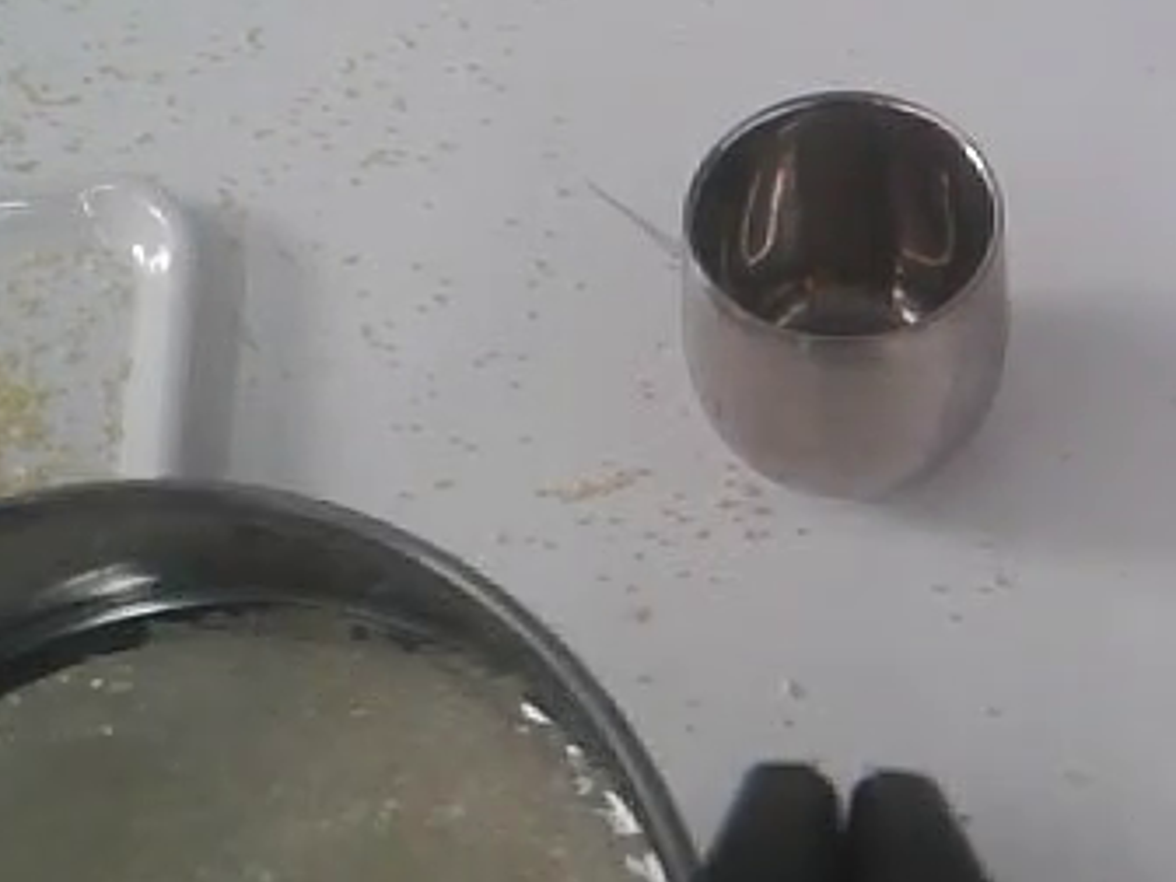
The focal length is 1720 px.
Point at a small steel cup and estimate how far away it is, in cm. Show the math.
Location: (841, 211)
Endpoints: (845, 92), (845, 495)
Size in the image = 495 - 92 = 403 px
Actual size ≈ 9.1 cm
Distance from the camera = focal length * actual size / size in the image = 1720 * 9.1 / 403 = 38.8 cm
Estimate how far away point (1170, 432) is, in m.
0.423
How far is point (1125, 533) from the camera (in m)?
0.409
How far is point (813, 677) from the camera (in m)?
0.393
